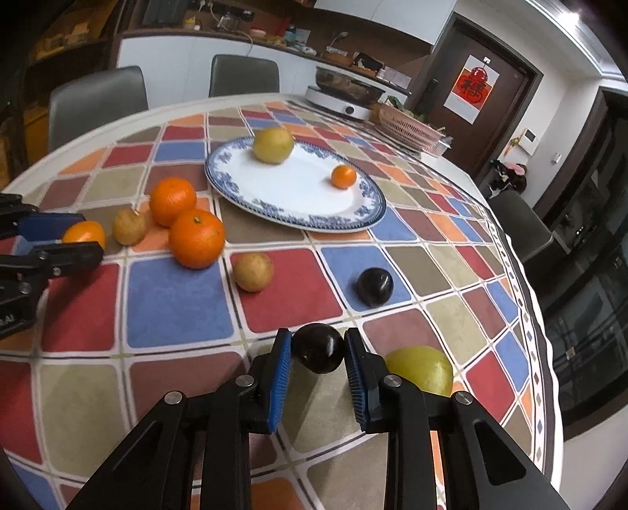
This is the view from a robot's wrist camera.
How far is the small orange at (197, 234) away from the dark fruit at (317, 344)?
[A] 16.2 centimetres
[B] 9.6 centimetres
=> [B]
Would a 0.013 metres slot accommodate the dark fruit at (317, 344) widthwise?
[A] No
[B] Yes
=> [A]
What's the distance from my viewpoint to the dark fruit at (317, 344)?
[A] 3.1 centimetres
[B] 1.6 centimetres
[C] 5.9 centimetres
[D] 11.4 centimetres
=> [D]
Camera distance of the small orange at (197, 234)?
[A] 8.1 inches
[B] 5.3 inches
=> [B]
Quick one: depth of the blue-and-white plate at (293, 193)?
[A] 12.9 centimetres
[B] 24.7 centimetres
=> [B]
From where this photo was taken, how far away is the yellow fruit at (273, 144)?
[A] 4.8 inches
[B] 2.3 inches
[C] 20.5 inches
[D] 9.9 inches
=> [D]
